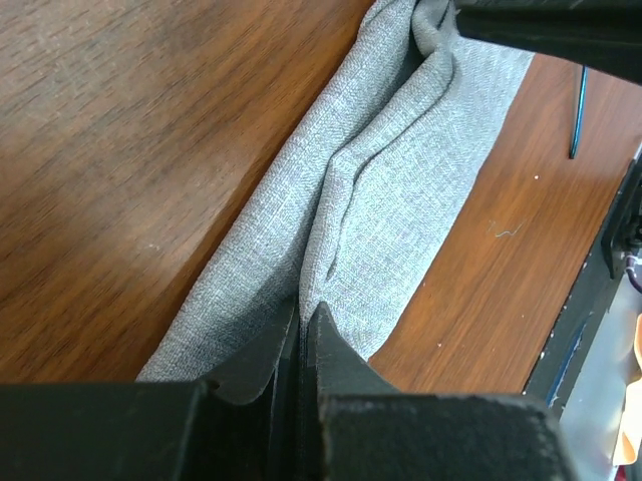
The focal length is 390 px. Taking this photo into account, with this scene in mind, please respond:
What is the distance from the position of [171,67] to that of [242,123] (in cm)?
2.7

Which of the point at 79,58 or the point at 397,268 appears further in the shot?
the point at 397,268

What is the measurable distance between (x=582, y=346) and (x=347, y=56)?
434mm

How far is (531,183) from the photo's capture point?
0.29m

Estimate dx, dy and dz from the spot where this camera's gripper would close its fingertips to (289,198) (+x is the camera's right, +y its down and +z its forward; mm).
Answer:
(-5, -40, -15)

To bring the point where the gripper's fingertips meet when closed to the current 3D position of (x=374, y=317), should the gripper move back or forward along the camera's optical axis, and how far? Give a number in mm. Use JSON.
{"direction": "forward", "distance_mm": 19}

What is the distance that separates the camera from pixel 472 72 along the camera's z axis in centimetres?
17.9

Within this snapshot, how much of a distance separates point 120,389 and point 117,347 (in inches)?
3.71

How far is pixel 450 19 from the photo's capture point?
0.536 feet

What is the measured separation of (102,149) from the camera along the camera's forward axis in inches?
4.08

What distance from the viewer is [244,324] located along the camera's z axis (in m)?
0.13

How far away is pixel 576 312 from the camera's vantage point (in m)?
0.40

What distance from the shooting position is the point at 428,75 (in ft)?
0.51

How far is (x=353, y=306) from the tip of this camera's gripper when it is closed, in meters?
0.02

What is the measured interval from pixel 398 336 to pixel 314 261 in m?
0.09

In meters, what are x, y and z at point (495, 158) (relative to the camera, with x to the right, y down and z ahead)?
(0.105, -0.053, 0.244)

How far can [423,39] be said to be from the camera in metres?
0.16

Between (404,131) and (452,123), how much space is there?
0.03 metres

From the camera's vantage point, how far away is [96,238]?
106 millimetres

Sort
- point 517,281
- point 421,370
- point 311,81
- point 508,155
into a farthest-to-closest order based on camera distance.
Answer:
1. point 517,281
2. point 508,155
3. point 421,370
4. point 311,81

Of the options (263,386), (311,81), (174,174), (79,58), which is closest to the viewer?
(263,386)

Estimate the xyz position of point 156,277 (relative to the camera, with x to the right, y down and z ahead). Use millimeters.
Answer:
(-52, 10, 119)

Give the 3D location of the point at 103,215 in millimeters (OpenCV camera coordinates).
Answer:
(-61, -8, 106)

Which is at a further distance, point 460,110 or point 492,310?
point 492,310

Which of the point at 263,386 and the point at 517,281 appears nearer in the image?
the point at 263,386

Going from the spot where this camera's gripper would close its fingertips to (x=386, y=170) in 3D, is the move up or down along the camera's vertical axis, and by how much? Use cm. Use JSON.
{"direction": "up", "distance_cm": 5.3}

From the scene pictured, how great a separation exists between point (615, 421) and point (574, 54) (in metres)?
0.74
